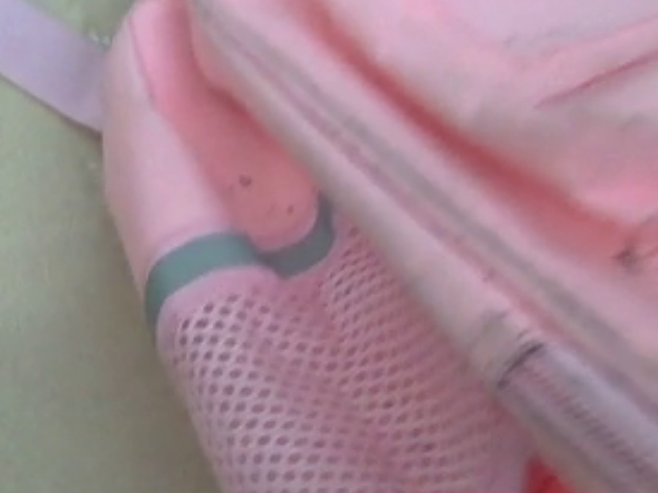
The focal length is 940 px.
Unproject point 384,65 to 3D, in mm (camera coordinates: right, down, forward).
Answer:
(11, -36, 191)

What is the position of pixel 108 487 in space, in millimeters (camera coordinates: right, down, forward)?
(-52, 57, 218)

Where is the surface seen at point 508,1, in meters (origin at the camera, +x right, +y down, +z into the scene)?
(0.042, -0.057, 0.221)

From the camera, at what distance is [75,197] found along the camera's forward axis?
255mm

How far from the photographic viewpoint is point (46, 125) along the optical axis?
26.5 centimetres

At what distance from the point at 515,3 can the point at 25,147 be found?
0.136m

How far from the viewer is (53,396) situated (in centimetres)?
22.6

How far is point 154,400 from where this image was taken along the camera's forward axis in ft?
0.758

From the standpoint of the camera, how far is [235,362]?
0.177m

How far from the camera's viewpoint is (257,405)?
6.80 inches

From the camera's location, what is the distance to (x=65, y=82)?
0.898 ft

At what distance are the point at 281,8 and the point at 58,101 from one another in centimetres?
9.1

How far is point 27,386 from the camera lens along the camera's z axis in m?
0.226

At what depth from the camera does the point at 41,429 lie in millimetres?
221
